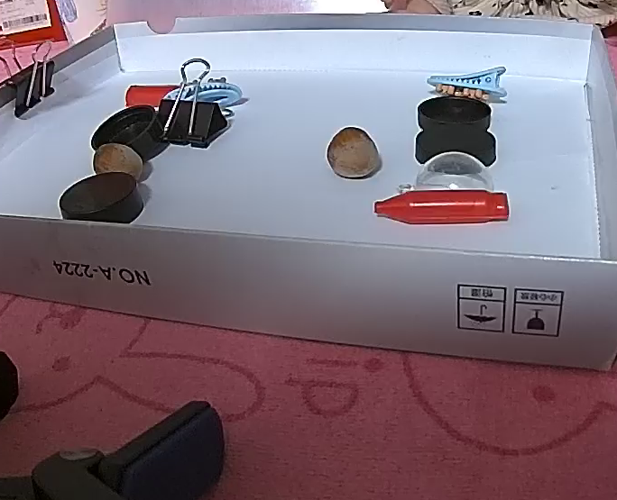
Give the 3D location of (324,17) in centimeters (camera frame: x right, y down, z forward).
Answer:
(0.6, -13.3, 37.2)

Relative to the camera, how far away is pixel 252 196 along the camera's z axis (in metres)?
0.263

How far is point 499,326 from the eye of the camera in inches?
6.53

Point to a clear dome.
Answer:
(455, 174)

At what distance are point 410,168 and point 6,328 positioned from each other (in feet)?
0.546

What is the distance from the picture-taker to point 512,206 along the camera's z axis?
0.770 feet

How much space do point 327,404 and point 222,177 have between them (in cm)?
13.7

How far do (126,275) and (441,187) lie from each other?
0.381 feet

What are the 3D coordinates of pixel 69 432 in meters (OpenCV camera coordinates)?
(-0.068, 0.049, 0.174)

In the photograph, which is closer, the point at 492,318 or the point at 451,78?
the point at 492,318

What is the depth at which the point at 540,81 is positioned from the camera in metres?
0.333

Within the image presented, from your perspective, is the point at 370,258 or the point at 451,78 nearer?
the point at 370,258

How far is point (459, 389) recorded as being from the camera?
0.168m

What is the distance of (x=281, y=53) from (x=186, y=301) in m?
0.227

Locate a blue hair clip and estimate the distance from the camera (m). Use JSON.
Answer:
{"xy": [467, 85], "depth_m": 0.309}

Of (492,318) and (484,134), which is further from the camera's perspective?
(484,134)

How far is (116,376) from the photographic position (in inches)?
7.45

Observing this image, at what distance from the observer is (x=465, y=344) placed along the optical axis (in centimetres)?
17.2

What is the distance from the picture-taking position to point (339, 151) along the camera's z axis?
0.860 feet
